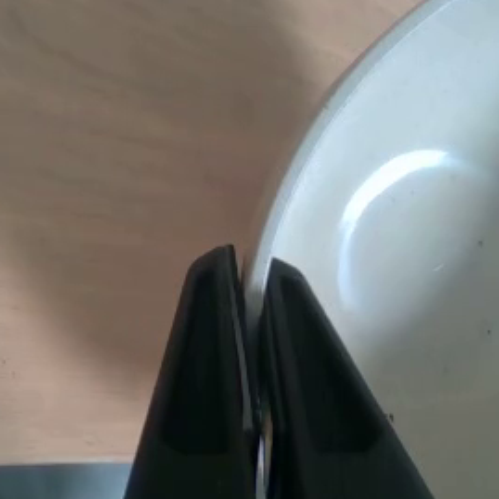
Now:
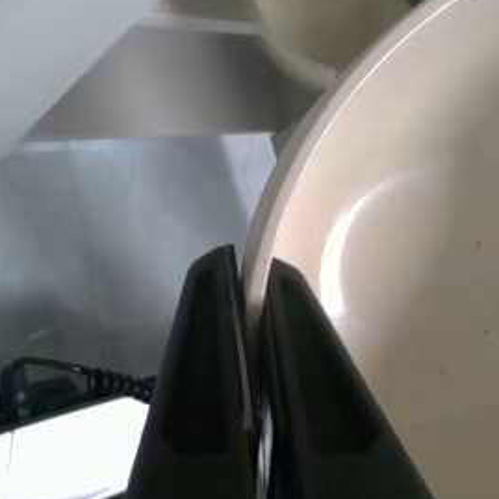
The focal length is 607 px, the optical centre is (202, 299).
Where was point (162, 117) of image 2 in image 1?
hidden
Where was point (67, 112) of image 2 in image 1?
hidden
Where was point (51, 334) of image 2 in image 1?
out of view
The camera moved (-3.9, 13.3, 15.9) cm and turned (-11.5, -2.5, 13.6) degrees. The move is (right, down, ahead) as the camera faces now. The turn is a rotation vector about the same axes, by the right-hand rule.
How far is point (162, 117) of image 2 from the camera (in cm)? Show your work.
Same point in image 1: hidden, so can't triangulate
Depth by eye: about 71.8 cm
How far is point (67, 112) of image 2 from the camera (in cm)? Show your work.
Same point in image 1: hidden, so can't triangulate
Depth by eye: about 65.4 cm
